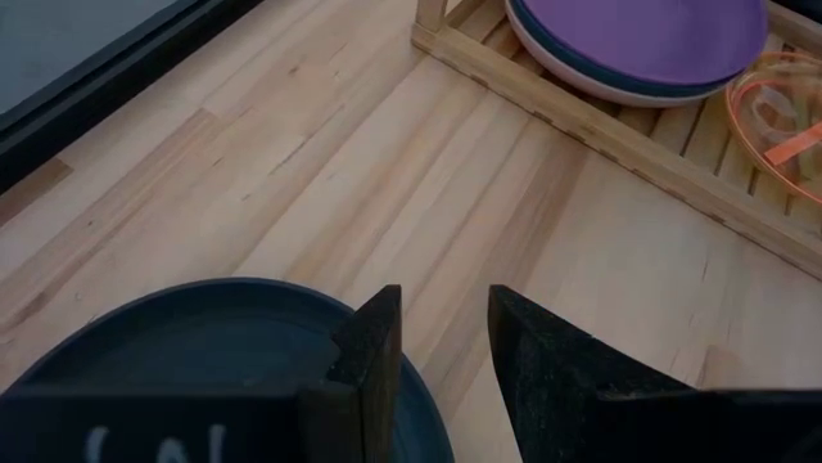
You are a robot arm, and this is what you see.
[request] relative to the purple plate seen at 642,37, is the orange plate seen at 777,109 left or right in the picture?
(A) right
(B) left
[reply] (A)
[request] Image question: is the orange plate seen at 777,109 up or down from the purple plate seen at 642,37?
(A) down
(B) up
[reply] (A)
